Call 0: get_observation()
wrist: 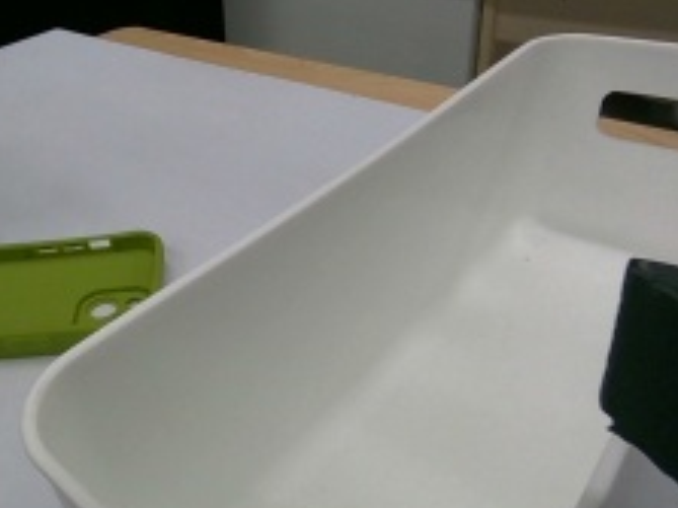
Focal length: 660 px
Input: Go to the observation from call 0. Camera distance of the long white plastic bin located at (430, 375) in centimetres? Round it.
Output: Looking through the camera, the long white plastic bin located at (430, 375) is about 26 cm away.
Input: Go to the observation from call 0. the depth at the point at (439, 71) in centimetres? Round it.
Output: Relative to the camera, the point at (439, 71) sits at a depth of 160 cm.
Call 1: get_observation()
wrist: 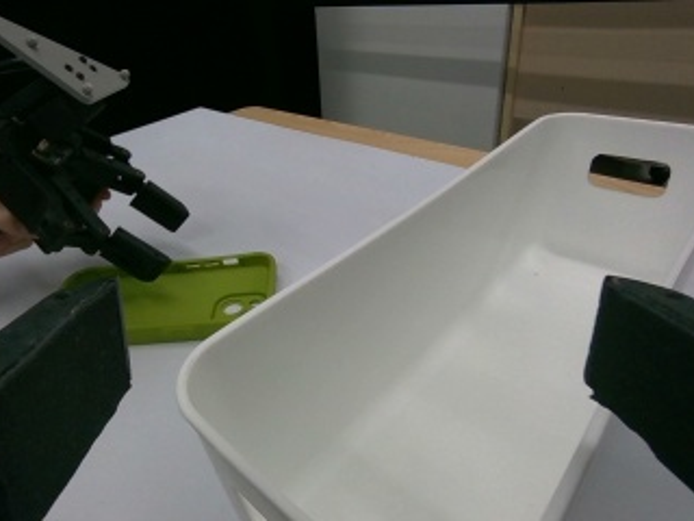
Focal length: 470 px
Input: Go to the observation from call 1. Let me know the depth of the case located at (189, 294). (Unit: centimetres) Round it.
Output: Along the camera's viewing axis, the case located at (189, 294) is 31 cm out.
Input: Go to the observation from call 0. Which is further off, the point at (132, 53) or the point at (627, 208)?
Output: Of the point at (132, 53) and the point at (627, 208), the more distant from the viewpoint is the point at (132, 53).
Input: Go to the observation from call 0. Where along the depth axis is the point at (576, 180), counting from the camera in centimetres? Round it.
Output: The z-distance from the camera to the point at (576, 180) is 32 cm.
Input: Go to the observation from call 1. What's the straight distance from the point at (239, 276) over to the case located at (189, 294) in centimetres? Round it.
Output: The straight-line distance between the point at (239, 276) and the case located at (189, 294) is 4 cm.
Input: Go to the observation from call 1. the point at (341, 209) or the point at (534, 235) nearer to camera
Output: Looking at the point at (341, 209) and the point at (534, 235), what sits nearer the lens is the point at (534, 235).
